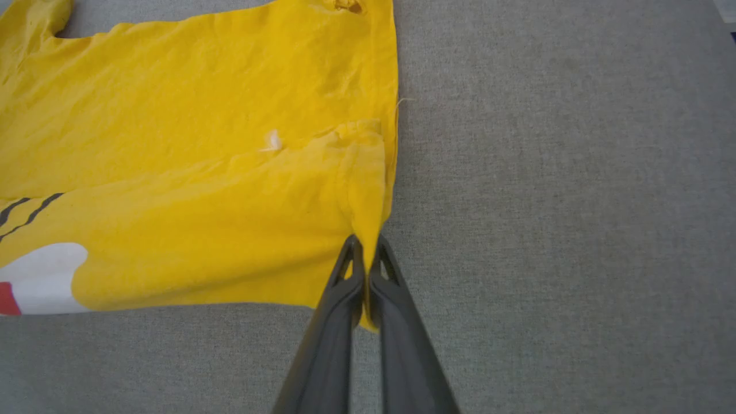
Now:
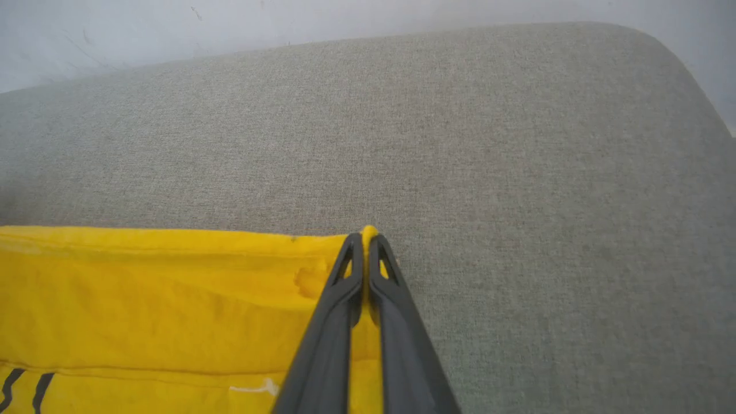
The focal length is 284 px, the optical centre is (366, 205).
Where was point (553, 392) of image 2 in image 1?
[521, 172]
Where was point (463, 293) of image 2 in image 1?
[442, 106]
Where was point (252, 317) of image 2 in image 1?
[253, 143]
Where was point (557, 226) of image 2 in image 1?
[527, 45]
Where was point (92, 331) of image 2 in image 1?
[105, 179]
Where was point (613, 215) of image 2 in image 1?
[579, 33]
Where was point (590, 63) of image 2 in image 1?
out of view
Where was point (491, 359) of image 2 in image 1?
[467, 153]
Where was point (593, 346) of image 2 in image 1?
[556, 136]
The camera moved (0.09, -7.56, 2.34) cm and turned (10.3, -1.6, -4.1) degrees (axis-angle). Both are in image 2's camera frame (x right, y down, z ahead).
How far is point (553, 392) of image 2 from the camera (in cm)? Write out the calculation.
Match in image 1: (521, 172)
Lens distortion: small
With the camera's turn undone = (521, 172) rotated by (-10.3, 1.6, 4.1) degrees = (531, 235)
Shift in y = 235 - 392 = -157 px
Pixels from centre = 235 - 205 = 30 px
Depth = (focal length · move down - pixels from centre · move ahead) / shift = (284 · (-7.56) - 30 · 2.34) / (-157) = (-2147.04 - 70.2) / (-157) = -2217.24 / (-157) = 14.1 cm
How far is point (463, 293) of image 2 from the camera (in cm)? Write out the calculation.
Match in image 1: (442, 106)
Lens distortion: small
With the camera's turn undone = (442, 106) rotated by (-10.3, 1.6, 4.1) degrees = (452, 166)
Shift in y = 166 - 293 = -127 px
Pixels from centre = 166 - 205 = -39 px
Depth = (focal length · move down - pixels from centre · move ahead) / shift = (284 · (-7.56) - (-39) · 2.34) / (-127) = (-2147.04 - (-91.26)) / (-127) = -2055.78 / (-127) = 16.2 cm
